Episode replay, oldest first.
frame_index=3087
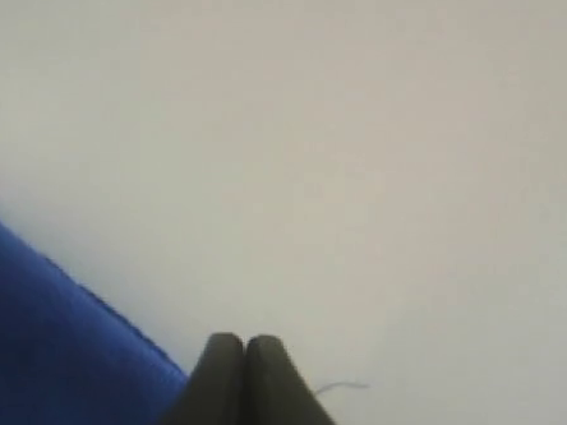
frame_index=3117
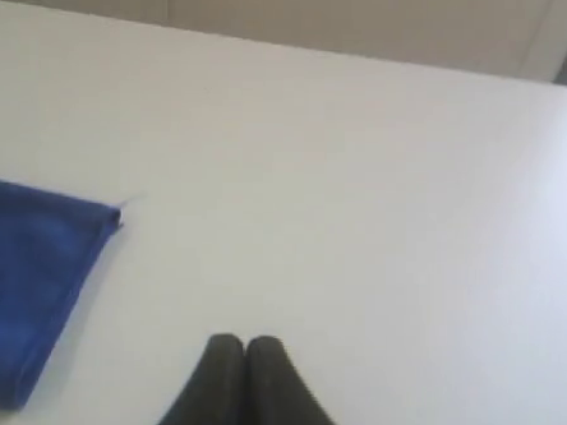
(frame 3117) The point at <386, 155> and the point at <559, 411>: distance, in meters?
0.235
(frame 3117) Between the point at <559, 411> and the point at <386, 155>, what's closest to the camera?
point at <559, 411>
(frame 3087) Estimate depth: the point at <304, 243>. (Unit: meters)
0.177
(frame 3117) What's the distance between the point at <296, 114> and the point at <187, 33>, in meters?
0.167
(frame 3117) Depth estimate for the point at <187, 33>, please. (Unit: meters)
0.639
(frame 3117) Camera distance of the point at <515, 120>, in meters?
0.580
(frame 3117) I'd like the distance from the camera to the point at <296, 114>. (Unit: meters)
0.558
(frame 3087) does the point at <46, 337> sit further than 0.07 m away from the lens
Yes
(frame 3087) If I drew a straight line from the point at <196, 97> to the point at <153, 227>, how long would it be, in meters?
0.040
